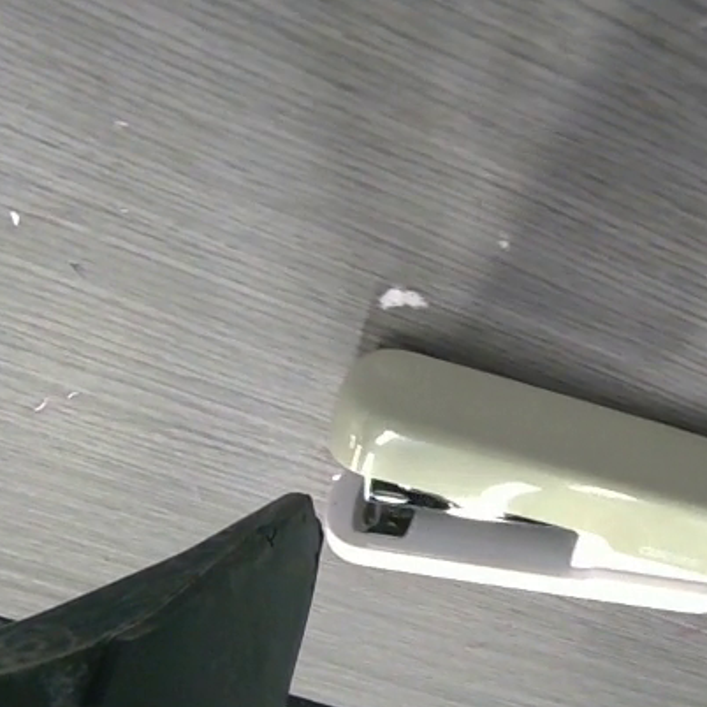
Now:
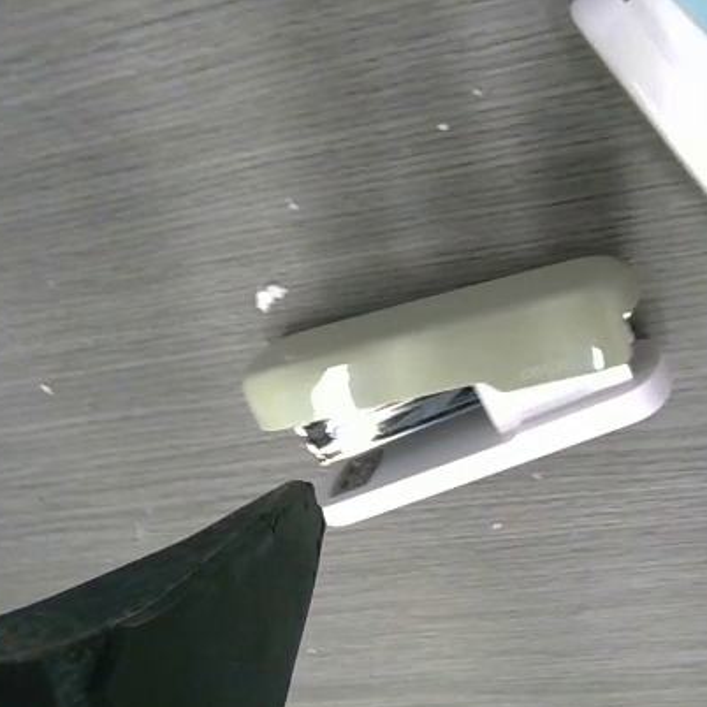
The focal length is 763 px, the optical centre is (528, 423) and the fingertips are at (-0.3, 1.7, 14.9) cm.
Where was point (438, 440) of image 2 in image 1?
[496, 538]
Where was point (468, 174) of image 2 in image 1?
[695, 327]
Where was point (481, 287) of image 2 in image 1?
[632, 423]
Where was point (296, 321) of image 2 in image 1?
[409, 334]
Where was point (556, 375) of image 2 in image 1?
[669, 562]
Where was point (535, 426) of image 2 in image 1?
[609, 581]
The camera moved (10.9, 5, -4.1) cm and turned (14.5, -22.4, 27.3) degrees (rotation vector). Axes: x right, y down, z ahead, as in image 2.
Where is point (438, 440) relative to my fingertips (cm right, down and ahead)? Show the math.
Same point in image 1: (496, 538)
Lens distortion: small
Corrected for the turn = (496, 538) rotated by (-14.5, 22.4, -27.3) degrees = (924, 685)
Shift in x = 924 − 438 = 486 px
Pixels from centre = 924 − 528 = 396 px
Depth = (focal length × move right − pixels from centre × move ahead) / shift = (763 × 10.9 − 396 × (-4.1)) / 486 = (8316.7 − (-1623.6)) / 486 = 9940.3 / 486 = 20.5 cm
Right of the camera = (x − centre x) × depth / focal length = (438 − 528) × 20.5 / 763 = -2.4 cm
Down from the camera = (y − centre y) × depth / focal length = (440 − 423) × 20.5 / 763 = 0.5 cm
Offset = (right, down, depth) − fingertips = (-2.4, 0.5, 20.5) − (-0.3, 1.7, 14.9) = (-2.1, -1.2, 5.6) cm
If I closed now, would that point be between the fingertips? no
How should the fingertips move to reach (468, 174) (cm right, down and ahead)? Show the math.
Same point in image 1: (695, 327)
Lens distortion: small
Corrected for the turn = (695, 327) rotated by (-14.5, 22.4, -27.3) degrees = (1011, 361)
Shift in x = 1011 − 468 = 543 px
Pixels from centre = 1011 − 528 = 483 px
Depth = (focal length × move right − pixels from centre × move ahead) / shift = (763 × 10.9 − 483 × (-4.1)) / 543 = (8316.7 − (-1980.3)) / 543 = 10297 / 543 = 19.0 cm
Right of the camera = (x − centre x) × depth / focal length = (468 − 528) × 19.0 / 763 = -1.5 cm
Down from the camera = (y − centre y) × depth / focal length = (174 − 423) × 19.0 / 763 = -6.2 cm
Offset = (right, down, depth) − fingertips = (-1.5, -6.2, 19.0) − (-0.3, 1.7, 14.9) = (-1.2, -7.9, 4.1) cm
If I closed now, would that point be between the fingertips? no
